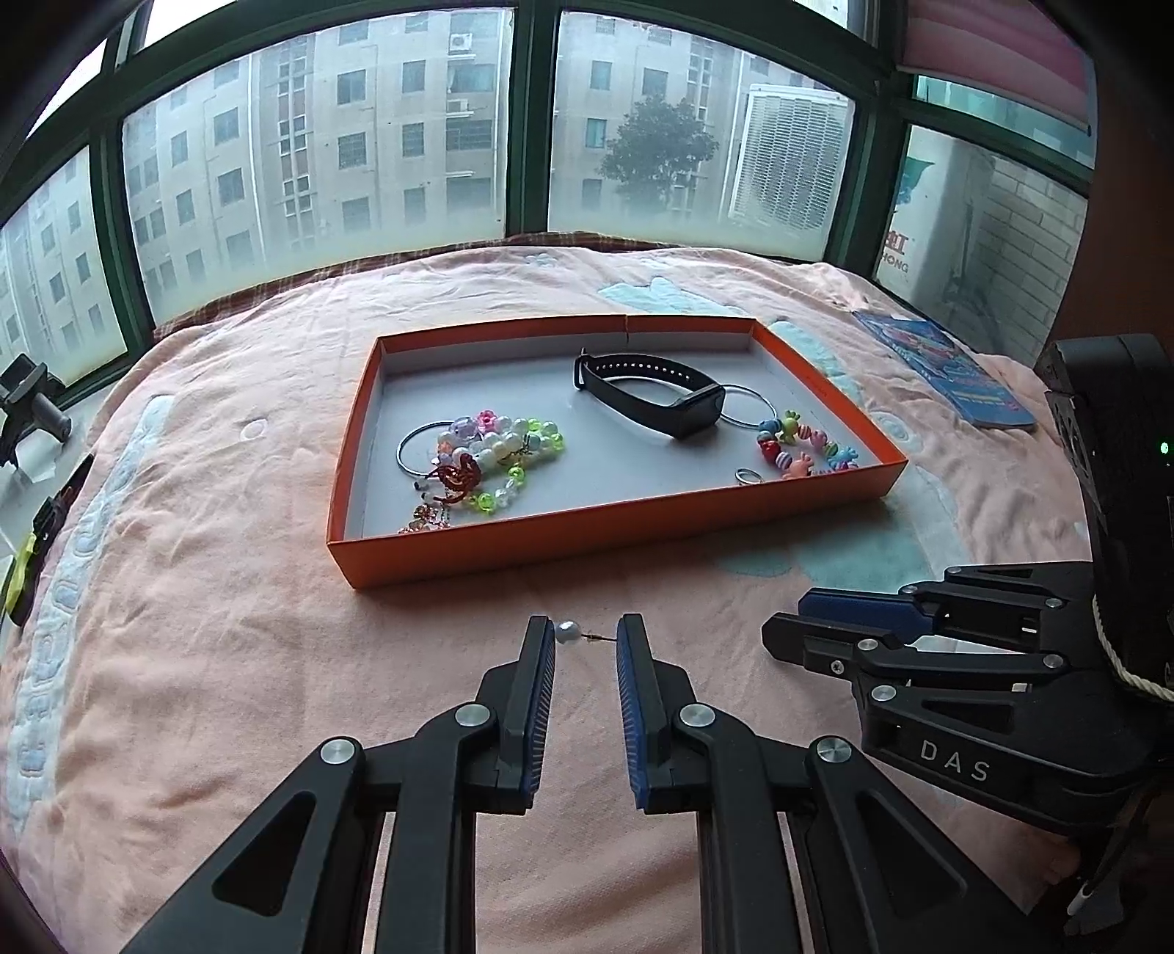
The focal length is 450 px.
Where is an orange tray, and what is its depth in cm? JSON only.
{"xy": [495, 541], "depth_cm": 17.0}
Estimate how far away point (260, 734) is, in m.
0.12
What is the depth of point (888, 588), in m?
0.19
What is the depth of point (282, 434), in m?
0.24
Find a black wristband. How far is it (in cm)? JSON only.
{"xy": [695, 412], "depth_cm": 24.7}
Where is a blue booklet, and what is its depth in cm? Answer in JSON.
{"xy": [923, 346], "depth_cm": 43.1}
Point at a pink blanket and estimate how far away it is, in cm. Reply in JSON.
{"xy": [210, 643], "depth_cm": 14.1}
